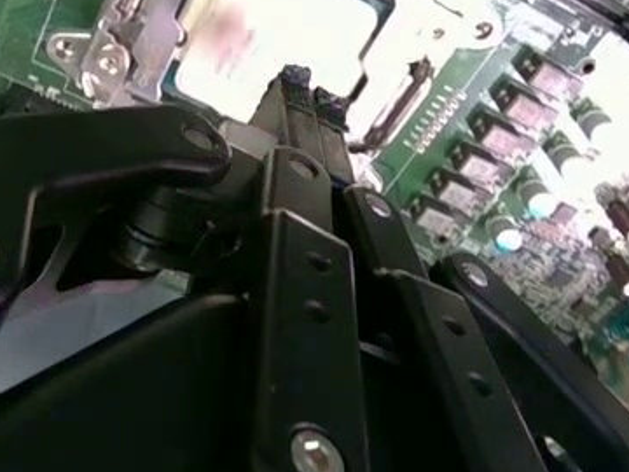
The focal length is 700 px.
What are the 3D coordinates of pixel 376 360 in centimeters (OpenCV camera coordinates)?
(0.8, 1.6, 9.4)

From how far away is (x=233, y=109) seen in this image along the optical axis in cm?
18.0

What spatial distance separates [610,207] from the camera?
0.218 m

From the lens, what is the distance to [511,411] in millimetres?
86

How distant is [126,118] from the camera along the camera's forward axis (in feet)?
0.338

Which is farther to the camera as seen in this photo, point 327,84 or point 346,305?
point 327,84

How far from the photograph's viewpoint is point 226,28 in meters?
0.166

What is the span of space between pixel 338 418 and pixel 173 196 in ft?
0.156

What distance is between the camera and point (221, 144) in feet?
0.371

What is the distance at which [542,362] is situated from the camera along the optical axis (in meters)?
0.109

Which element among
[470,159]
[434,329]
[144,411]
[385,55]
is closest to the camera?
[144,411]

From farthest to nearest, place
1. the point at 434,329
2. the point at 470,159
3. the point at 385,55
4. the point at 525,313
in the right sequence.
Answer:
the point at 470,159
the point at 385,55
the point at 525,313
the point at 434,329

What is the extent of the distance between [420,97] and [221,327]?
0.115 metres

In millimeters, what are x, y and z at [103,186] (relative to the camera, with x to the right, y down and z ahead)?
(-29, -7, 92)

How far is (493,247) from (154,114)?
14.5 cm

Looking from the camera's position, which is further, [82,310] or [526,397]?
[82,310]

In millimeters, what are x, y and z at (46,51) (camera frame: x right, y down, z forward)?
(-71, -49, 174)

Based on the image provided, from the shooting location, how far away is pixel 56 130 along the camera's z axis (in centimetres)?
9.2

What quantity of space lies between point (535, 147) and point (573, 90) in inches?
0.77

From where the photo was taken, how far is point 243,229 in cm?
10.6

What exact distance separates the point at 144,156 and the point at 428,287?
0.149ft

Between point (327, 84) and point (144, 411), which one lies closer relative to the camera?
point (144, 411)

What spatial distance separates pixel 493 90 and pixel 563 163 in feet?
0.095
